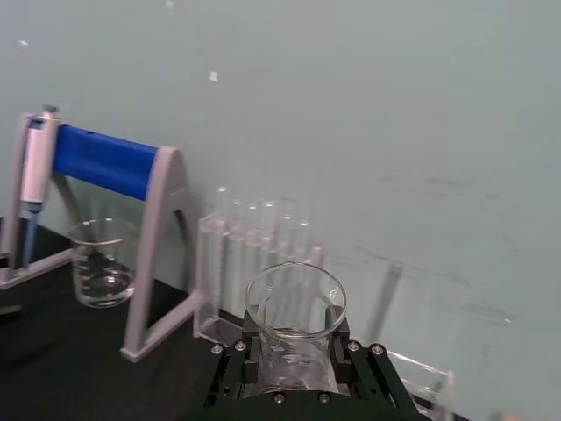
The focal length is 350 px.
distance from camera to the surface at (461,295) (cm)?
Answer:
Approximately 39 cm.
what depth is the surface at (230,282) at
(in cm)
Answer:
Depth: 54 cm.
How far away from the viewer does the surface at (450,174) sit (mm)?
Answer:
Looks like 358 mm.
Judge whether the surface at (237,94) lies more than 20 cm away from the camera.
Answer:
yes
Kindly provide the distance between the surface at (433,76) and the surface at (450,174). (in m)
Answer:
It comes to 0.10 m.
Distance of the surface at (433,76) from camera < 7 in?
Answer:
no
